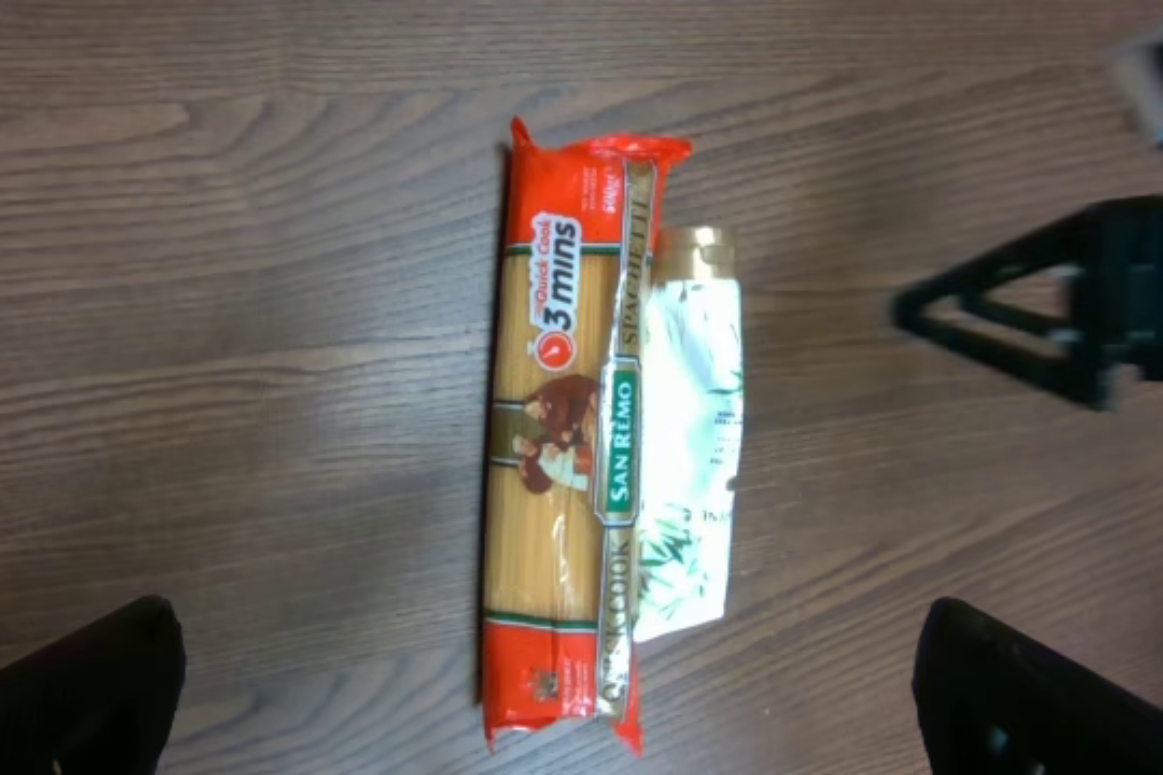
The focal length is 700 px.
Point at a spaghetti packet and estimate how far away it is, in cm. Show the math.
Location: (561, 590)
Opposite edges: (553, 723), (601, 139)
Span in pixels = sqrt((601 - 553)^2 + (723 - 139)^2) = 586 px
True span ≈ 28.4 cm
Distance = focal length * true span / span in pixels = 700 * 28.4 / 586 = 33.9 cm
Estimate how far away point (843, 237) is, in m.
0.417
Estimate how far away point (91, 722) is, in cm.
7.9
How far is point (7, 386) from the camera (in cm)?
31.2
